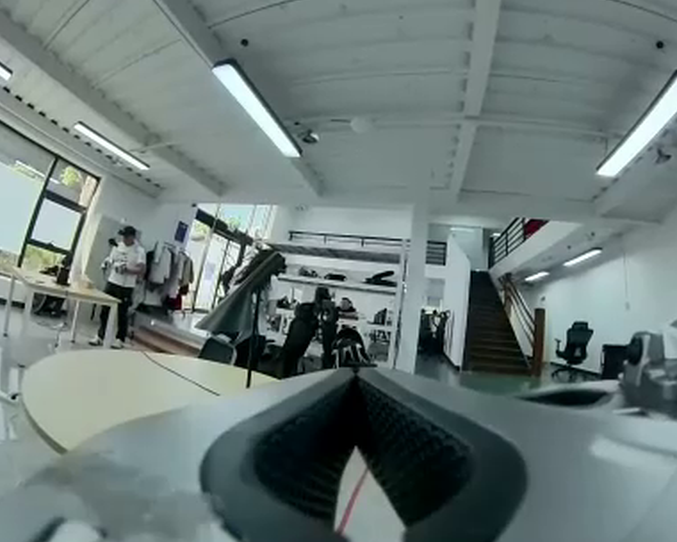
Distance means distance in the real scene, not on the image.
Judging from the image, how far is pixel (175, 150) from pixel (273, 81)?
1.91 m

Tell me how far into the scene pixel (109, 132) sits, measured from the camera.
2.35 m

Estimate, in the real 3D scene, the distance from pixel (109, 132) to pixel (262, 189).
2.09 m

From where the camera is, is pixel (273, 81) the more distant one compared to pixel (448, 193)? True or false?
False

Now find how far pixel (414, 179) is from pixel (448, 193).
0.45 m

